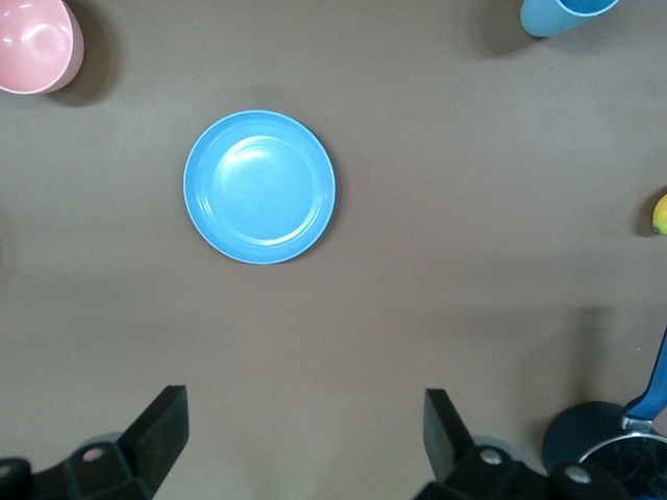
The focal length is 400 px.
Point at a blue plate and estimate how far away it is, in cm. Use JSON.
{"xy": [258, 186], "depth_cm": 54.5}
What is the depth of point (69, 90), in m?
0.54
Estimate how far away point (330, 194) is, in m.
0.53
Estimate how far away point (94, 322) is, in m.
0.59
